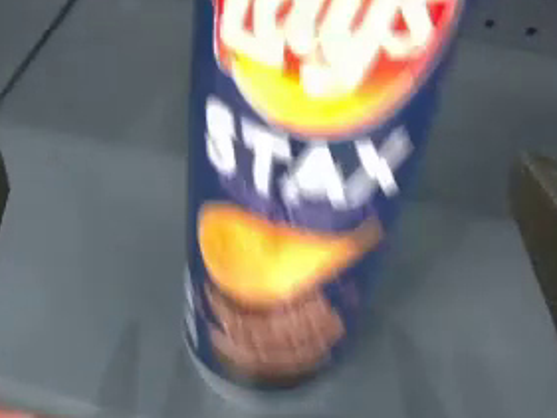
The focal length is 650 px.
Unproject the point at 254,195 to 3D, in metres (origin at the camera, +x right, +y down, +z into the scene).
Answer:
(-0.006, -0.003, 0.154)

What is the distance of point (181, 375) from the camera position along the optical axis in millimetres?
234

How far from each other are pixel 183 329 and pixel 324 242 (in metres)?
0.10

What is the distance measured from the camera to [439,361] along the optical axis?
258mm

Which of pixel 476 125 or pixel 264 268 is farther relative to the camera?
pixel 476 125

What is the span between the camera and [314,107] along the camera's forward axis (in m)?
0.13

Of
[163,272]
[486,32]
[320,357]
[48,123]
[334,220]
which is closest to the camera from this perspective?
[334,220]

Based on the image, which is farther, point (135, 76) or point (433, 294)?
point (135, 76)

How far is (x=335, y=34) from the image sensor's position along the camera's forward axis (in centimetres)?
12.0

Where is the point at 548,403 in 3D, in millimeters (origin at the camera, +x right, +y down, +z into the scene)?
(98, 72, 253)

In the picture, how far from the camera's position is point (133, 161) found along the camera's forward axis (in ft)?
1.01

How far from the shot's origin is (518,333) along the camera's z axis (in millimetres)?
273

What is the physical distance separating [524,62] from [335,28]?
1.070ft

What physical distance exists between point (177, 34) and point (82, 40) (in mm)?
57

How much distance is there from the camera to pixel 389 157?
150 millimetres

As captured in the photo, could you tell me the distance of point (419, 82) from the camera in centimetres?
13.6

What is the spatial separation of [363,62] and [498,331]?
0.18 m

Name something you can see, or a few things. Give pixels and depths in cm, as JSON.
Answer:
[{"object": "can", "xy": [320, 98], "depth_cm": 13.1}]
